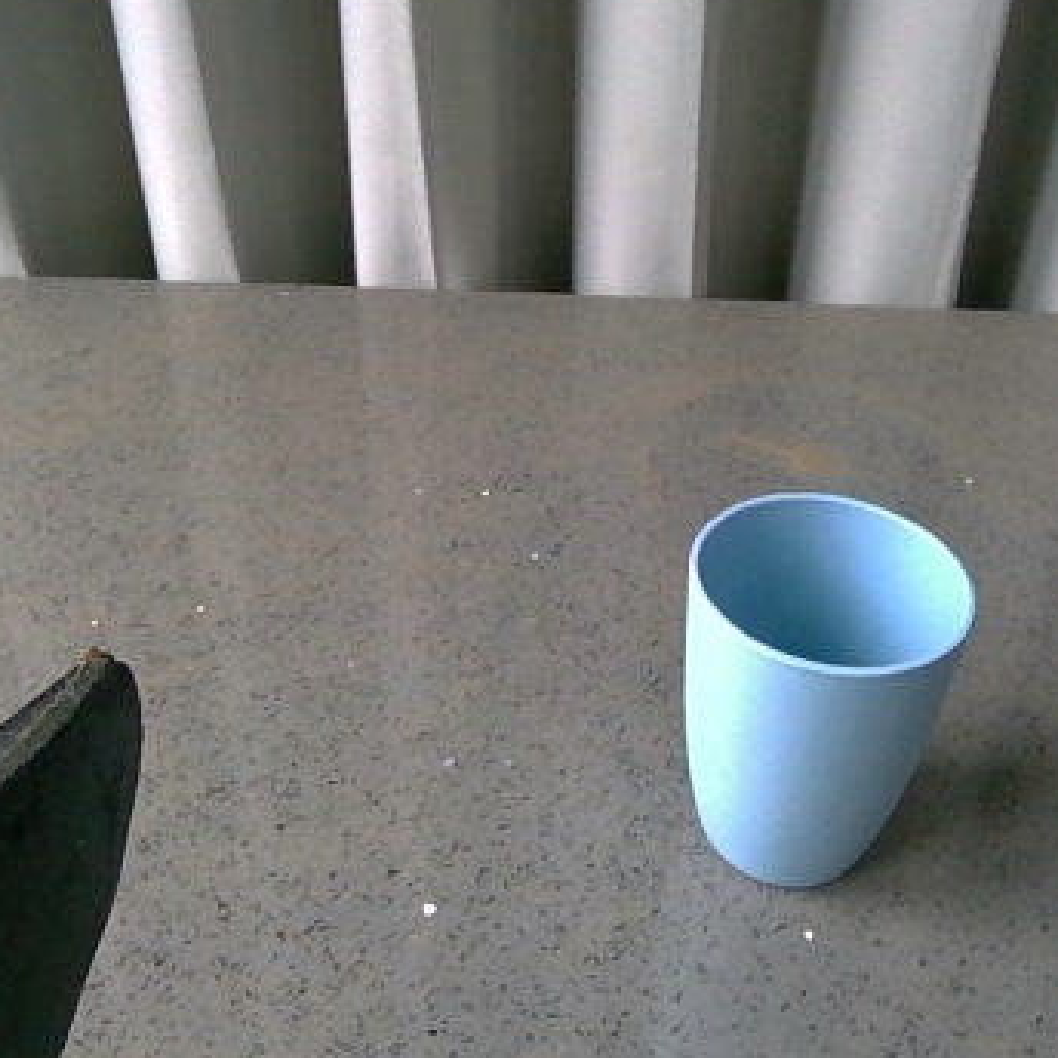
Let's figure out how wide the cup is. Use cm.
6.9
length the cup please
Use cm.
11.3
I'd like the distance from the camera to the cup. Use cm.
38.2
